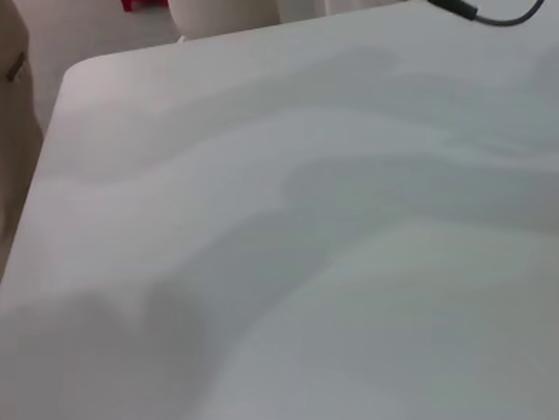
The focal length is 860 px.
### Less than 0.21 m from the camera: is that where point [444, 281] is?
Nope.

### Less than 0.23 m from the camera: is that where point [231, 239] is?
Nope.

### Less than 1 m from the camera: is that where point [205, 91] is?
Yep.

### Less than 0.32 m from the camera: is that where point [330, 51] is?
Nope.

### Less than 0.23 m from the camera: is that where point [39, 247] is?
Nope.

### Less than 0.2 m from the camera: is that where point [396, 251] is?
Nope.

